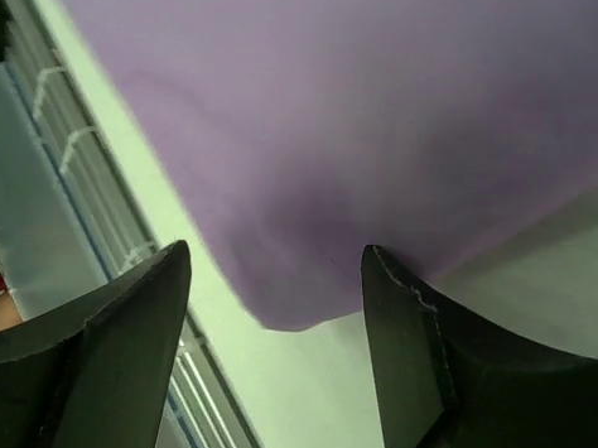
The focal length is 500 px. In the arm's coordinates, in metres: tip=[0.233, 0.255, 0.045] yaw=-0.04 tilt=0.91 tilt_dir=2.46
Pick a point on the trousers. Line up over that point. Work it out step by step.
Trousers: pixel (371, 56)
Where the gripper would land: (330, 231)
Error right in the image ≈ 0.013 m
Error up in the image ≈ 0.059 m
Image right, in the arm's axes = (cos(yaw), sin(yaw)) = (cos(-0.04), sin(-0.04)) = (0.999, -0.040)
Image up, in the arm's axes = (-sin(yaw), cos(yaw)) = (0.040, 0.999)
Move = error right · image right + error up · image up = 0.013 · (0.999, -0.040) + 0.059 · (0.040, 0.999) = (0.015, 0.058) m
Goal = tip + move = (0.233, 0.255) + (0.015, 0.058) = (0.248, 0.313) m
Length of the move = √(0.015² + 0.058²) = 0.060 m
Lined up already (within 0.02 m)? 0.060 ≥ 0.02, so no
